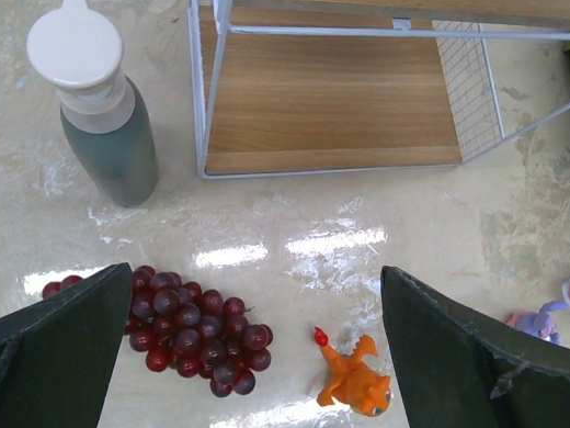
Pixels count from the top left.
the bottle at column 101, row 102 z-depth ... 25.6 centimeters.
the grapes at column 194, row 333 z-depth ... 33.6 centimeters.
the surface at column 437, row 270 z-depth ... 47.0 centimeters.
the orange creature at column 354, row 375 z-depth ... 38.7 centimeters.
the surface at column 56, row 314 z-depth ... 9.6 centimeters.
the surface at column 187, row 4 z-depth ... 46.8 centimeters.
